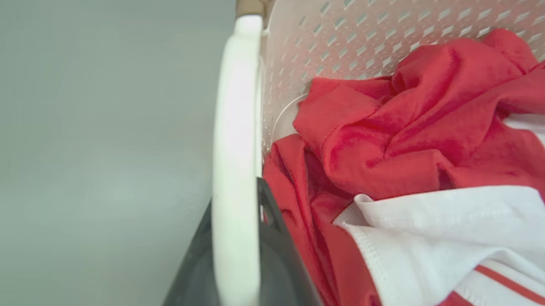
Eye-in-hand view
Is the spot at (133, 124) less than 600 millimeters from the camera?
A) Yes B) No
A
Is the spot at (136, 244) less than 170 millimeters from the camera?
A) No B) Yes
A
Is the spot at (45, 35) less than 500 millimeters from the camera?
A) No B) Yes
B
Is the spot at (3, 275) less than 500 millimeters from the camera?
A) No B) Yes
B
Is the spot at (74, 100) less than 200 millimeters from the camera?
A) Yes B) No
B
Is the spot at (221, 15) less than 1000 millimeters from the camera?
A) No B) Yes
B
